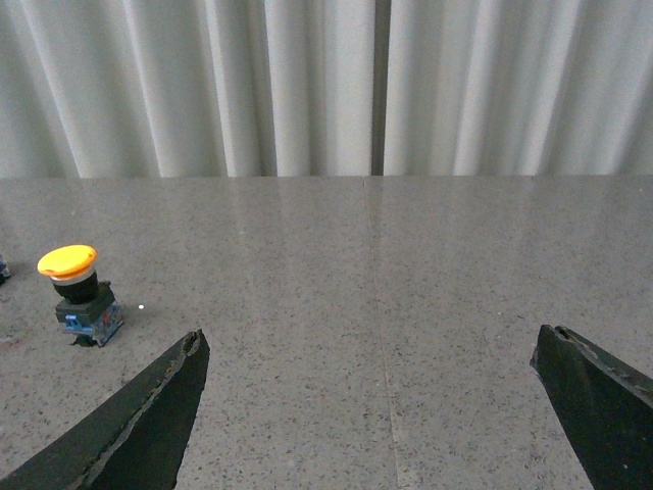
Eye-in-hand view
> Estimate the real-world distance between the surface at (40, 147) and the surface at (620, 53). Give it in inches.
37.8
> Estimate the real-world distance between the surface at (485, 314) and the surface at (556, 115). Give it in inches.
17.5
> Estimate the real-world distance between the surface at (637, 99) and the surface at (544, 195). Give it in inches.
8.3
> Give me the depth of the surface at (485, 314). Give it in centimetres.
36.2
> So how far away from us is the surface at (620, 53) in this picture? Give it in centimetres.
60.2
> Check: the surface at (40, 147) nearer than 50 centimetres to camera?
no
